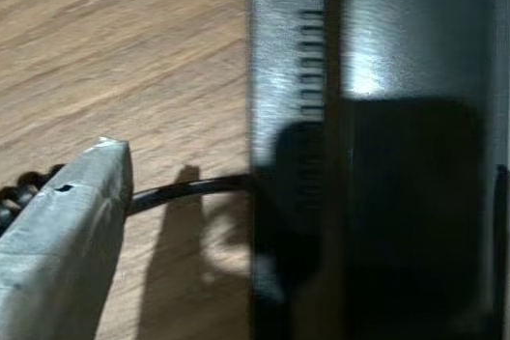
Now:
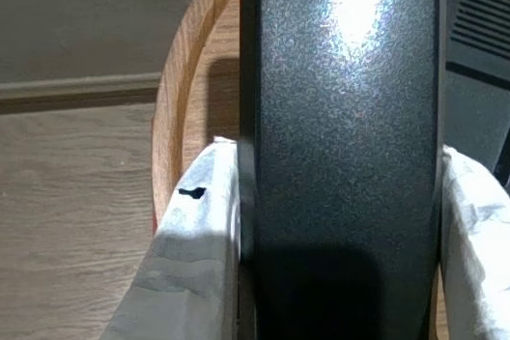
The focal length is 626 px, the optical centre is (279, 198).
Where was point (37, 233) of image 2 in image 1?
hidden
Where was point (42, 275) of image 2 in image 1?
hidden
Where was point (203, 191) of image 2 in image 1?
on the gripper
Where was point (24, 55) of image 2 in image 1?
out of view
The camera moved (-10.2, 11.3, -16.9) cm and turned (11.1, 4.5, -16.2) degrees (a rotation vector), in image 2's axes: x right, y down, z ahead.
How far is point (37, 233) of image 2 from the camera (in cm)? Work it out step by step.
Same point in image 1: hidden, so can't triangulate
Depth by eye ≈ 91.5 cm
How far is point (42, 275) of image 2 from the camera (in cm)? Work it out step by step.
Same point in image 1: hidden, so can't triangulate
Depth by eye ≈ 89.8 cm
